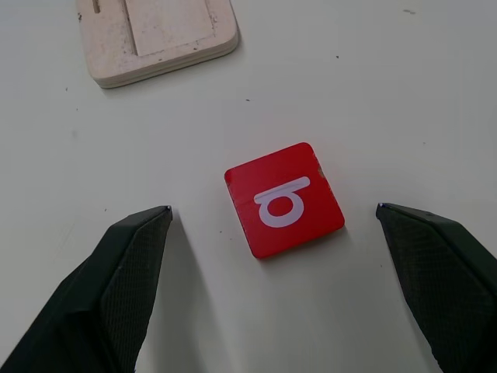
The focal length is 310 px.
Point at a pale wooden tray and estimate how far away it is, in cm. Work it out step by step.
Location: (137, 40)
Endpoints: (83, 43), (237, 43)
Apparent size = 237 − 83 = 154 px
Real size ≈ 6.4 cm
Distance from the camera = focal length × real size ÷ apparent size = 310 × 6.4 ÷ 154 = 12.9 cm
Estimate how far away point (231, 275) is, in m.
0.10
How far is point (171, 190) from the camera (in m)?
0.11
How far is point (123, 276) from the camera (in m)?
0.07
